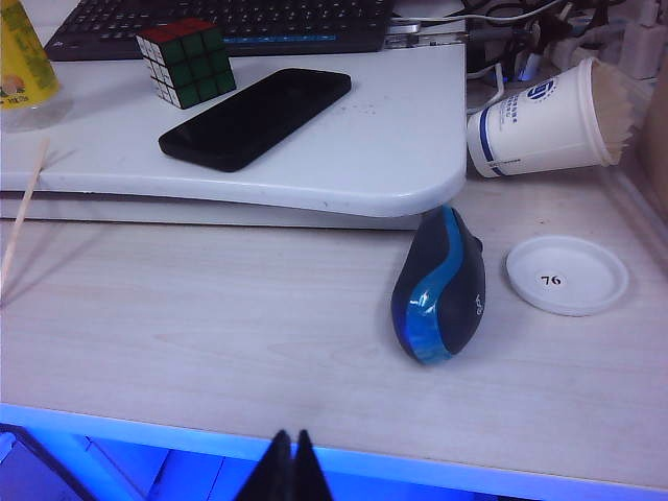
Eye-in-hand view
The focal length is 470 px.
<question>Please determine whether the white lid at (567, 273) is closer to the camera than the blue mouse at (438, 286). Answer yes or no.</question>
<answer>no</answer>
